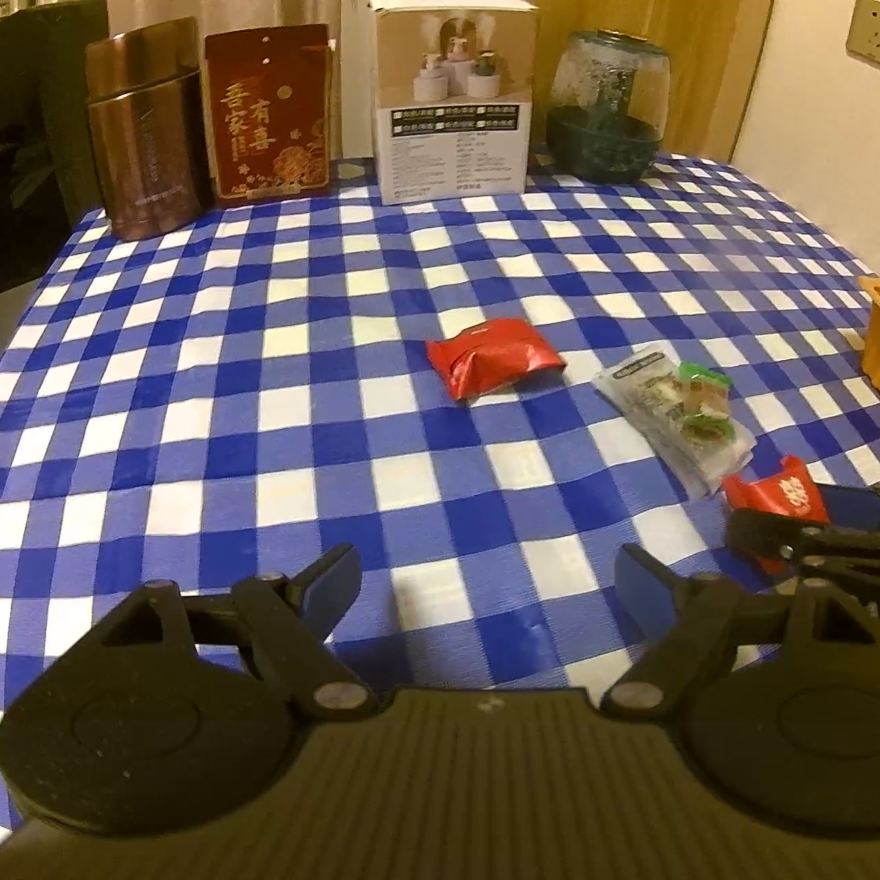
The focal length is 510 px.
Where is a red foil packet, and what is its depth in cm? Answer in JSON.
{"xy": [492, 364], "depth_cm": 25.9}
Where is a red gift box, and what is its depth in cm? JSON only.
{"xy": [269, 114], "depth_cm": 33.9}
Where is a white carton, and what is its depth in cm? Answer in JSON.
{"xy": [455, 102], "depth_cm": 35.5}
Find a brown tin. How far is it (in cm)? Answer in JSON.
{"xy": [143, 137], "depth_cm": 29.3}
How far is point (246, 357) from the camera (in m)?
0.268
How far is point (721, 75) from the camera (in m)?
0.511
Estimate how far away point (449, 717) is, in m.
0.056
